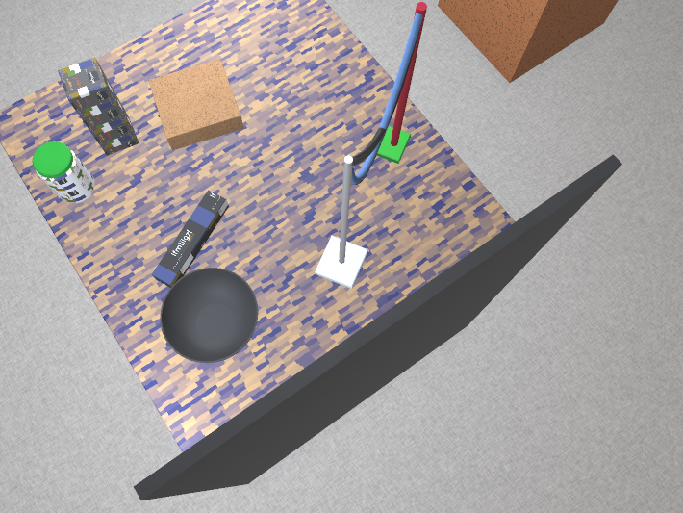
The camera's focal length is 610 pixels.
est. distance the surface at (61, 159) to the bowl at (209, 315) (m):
0.41
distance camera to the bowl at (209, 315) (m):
1.20
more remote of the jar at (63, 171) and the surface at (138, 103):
surface at (138, 103)
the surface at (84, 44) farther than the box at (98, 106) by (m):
1.11
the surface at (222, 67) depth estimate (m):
1.33
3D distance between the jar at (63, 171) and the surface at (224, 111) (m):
0.34
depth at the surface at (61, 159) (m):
1.17
